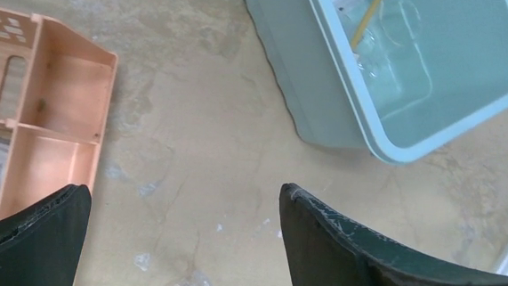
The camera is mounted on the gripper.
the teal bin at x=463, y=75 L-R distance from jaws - right by 12 inches
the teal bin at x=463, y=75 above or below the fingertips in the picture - above
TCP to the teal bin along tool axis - 9 inches
